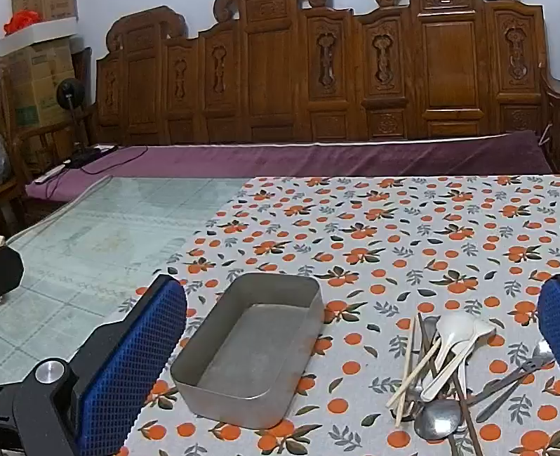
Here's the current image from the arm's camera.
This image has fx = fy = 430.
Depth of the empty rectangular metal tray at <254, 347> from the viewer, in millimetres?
I'd say 533mm.

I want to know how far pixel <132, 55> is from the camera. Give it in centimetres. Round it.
Close to 194cm.

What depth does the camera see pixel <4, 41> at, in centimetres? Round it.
183cm.

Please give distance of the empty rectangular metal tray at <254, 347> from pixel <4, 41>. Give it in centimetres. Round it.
About 224cm apart.

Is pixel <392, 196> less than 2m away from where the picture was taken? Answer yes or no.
Yes

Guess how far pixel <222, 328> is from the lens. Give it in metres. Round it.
0.55m from the camera.

